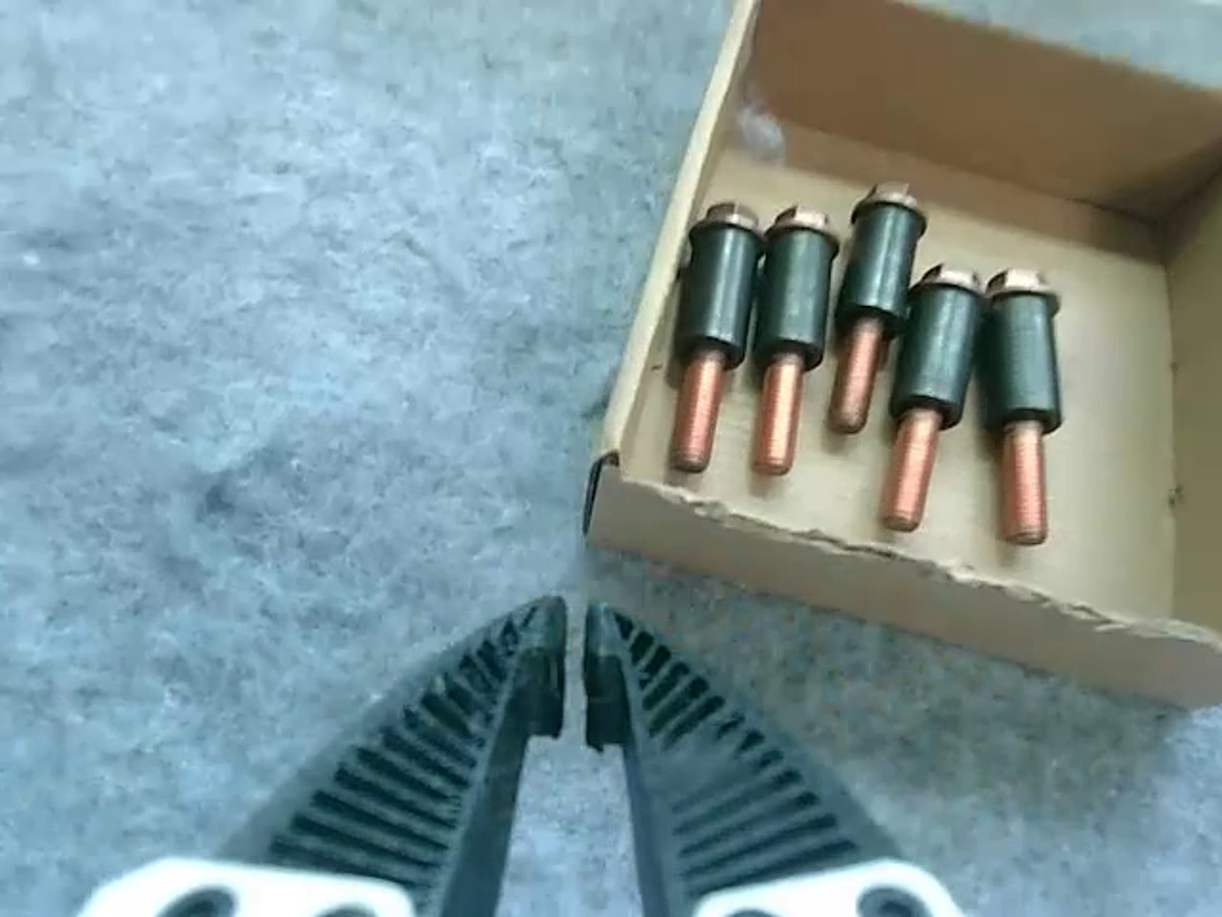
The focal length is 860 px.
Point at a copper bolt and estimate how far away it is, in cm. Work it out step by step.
Location: (697, 405)
Edges: (687, 470), (708, 347)
Apparent size = sqrt((708 - 687)^2 + (470 - 347)^2) = 125 px
True size ≈ 3.2 cm
Depth = focal length * true size / apparent size = 860 * 3.2 / 125 = 22.0 cm
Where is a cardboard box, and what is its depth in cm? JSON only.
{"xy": [1054, 161], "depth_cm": 25.2}
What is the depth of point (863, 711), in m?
0.192
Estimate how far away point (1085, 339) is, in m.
0.240
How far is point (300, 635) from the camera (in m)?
0.184
